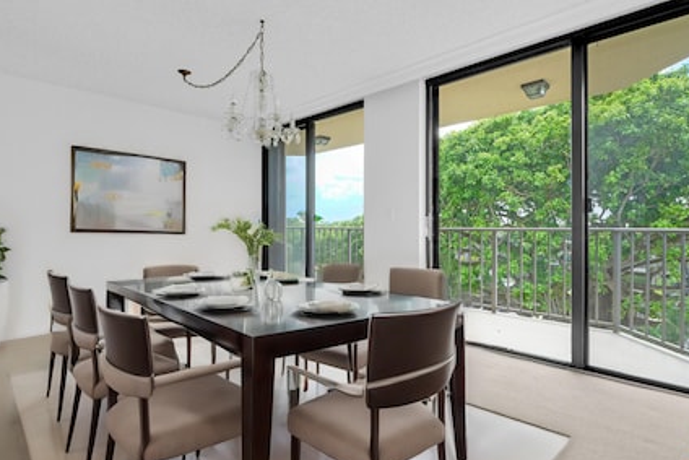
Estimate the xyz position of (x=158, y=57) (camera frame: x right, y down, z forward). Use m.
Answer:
(-1.56, -1.47, 3.62)

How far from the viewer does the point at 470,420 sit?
237 cm

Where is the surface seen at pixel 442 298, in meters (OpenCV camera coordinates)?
(0.61, 0.42, 2.59)

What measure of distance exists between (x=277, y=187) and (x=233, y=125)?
125 inches

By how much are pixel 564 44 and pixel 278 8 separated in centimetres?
212

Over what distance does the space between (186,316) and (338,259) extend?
404cm

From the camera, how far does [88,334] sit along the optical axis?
1891 mm

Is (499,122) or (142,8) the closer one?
(142,8)

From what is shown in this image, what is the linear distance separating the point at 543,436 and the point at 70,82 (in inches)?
197

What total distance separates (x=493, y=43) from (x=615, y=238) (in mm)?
1812

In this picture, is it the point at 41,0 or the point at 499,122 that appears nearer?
the point at 41,0

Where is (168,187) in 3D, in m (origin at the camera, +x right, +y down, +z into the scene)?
(-2.09, -0.51, 5.15)

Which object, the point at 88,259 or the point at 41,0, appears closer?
the point at 41,0

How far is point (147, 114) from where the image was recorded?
16.4ft

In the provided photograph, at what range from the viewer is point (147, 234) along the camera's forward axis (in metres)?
4.99

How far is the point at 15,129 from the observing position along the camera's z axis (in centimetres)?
416

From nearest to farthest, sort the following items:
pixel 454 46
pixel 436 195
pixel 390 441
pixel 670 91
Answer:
1. pixel 390 441
2. pixel 670 91
3. pixel 454 46
4. pixel 436 195

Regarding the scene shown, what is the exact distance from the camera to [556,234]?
13.8 ft

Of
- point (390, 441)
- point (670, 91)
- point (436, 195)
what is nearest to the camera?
point (390, 441)

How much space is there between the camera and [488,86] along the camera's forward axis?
405 centimetres

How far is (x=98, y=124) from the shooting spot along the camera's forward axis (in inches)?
183

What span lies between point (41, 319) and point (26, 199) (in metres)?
1.18

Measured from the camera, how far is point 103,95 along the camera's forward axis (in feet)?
15.3
